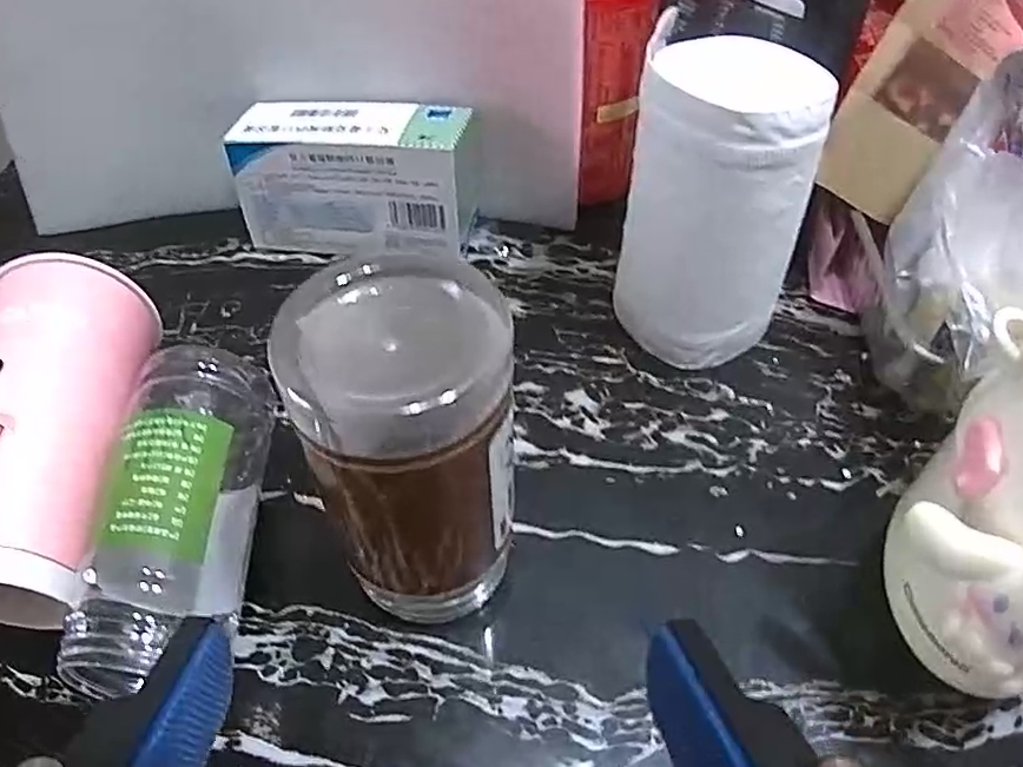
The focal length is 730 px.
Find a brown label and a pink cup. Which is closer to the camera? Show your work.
Brown label: pixel (407, 527), depth ~ 19.4 cm
Pink cup: pixel (43, 396), depth ~ 24.3 cm
Compare the depths: 19.4 < 24.3
Answer: brown label
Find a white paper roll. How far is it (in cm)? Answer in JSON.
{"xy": [719, 198], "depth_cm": 24.2}
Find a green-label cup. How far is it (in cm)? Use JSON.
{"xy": [170, 504], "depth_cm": 22.4}
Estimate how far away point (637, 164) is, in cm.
27.2
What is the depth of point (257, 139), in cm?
33.0
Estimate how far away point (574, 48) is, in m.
0.29
